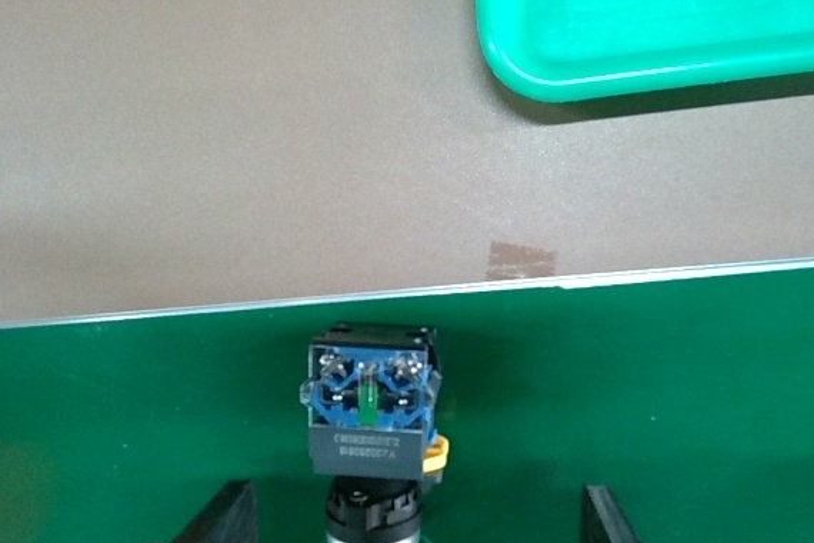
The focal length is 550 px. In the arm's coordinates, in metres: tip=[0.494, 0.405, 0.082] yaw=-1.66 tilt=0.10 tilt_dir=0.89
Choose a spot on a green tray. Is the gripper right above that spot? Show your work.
Green tray: at (576, 25)
Where the gripper would land: (424, 499)
Offset right in the image ≈ 0.056 m
Offset up in the image ≈ 0.170 m
Image right, in the arm's axes = (cos(yaw), sin(yaw)) = (cos(-1.66), sin(-1.66)) = (-0.089, -0.996)
Image up, in the arm's axes = (-sin(yaw), cos(yaw)) = (0.996, -0.089)
Move = offset right · image right + offset up · image up = 0.056 · (-0.089, -0.996) + 0.170 · (0.996, -0.089) = (0.164, -0.071) m
New position = tip + move = (0.494, 0.405) + (0.164, -0.071) = (0.658, 0.334) m
Distance to move = √(0.164² + (-0.071)²) = 0.179 m
Lined up (within 0.02 m)? 0.179 ≥ 0.02, so no
